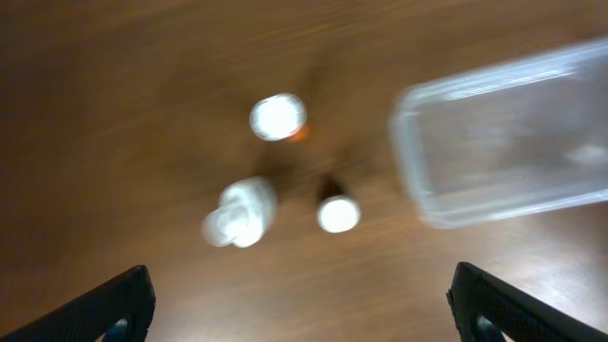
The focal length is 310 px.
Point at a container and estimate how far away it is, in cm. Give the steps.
Pixel: (499, 127)
Edges: (495, 66), (522, 214)
Span in the image = √((522 − 495)² + (214 − 66)²) = 150 px
Actual span ≈ 18.0 cm
Depth = focal length × actual span ÷ span in the image = 310 × 18.0 ÷ 150 = 37.2 cm
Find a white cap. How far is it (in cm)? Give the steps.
Pixel: (338, 217)
Edges: (339, 196), (339, 232)
Span in the image = 232 − 196 = 36 px
Actual span ≈ 3.2 cm
Depth = focal length × actual span ÷ span in the image = 310 × 3.2 ÷ 36 = 27.6 cm
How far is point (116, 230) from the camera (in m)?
0.407
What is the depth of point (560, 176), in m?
0.363
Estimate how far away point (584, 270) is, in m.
0.366
